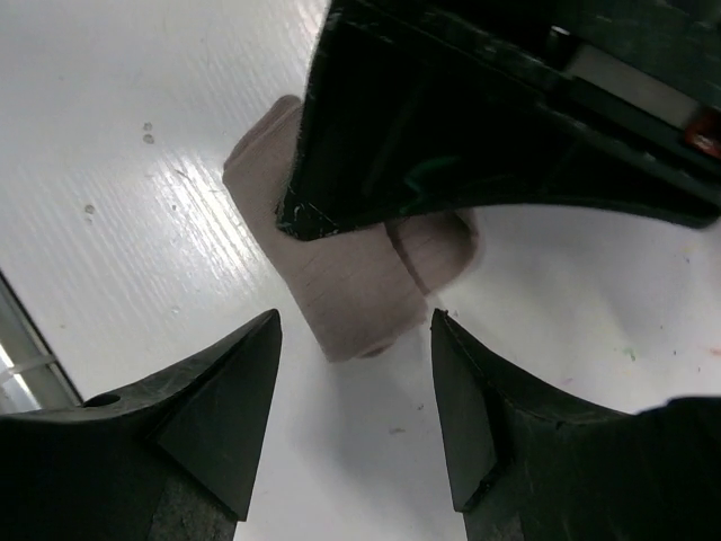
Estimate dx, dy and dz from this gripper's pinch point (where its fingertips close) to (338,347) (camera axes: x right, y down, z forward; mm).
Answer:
(-7, 13, 27)

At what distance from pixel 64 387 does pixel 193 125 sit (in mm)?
125

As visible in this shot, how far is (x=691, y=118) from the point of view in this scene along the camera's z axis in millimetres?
91

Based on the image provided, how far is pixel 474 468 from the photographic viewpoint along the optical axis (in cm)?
8.6

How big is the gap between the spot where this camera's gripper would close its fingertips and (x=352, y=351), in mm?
30

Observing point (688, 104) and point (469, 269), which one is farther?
point (469, 269)

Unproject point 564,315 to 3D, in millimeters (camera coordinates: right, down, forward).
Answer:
(85, 20, 191)

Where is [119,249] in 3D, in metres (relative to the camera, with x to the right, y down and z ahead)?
(-0.106, -0.008, 0.186)

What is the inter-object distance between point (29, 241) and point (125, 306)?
1.90 inches

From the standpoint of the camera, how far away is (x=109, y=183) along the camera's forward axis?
7.27 inches

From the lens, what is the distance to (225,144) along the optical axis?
0.607ft

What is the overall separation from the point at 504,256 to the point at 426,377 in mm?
62

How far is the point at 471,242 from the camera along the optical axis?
7.28 inches

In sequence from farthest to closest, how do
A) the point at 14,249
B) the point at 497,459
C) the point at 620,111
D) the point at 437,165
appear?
the point at 14,249, the point at 437,165, the point at 620,111, the point at 497,459

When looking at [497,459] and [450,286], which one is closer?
[497,459]

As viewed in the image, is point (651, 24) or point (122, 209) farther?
point (122, 209)

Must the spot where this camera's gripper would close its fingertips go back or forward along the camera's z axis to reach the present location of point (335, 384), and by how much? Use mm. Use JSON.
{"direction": "forward", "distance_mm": 41}

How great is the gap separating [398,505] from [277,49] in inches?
7.97

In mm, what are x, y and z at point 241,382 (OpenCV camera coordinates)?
(-31, 28, 107)

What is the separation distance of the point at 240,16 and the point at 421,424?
18.9 centimetres

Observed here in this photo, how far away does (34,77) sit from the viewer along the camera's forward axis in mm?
182

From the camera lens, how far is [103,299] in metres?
0.19

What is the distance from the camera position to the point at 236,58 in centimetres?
18.4

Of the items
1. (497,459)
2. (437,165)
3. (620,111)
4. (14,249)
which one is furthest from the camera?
(14,249)

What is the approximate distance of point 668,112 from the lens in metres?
0.09

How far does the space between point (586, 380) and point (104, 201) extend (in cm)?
22.1

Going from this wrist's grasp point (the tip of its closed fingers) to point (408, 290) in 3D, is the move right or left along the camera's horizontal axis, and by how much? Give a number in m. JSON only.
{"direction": "right", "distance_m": 0.020}
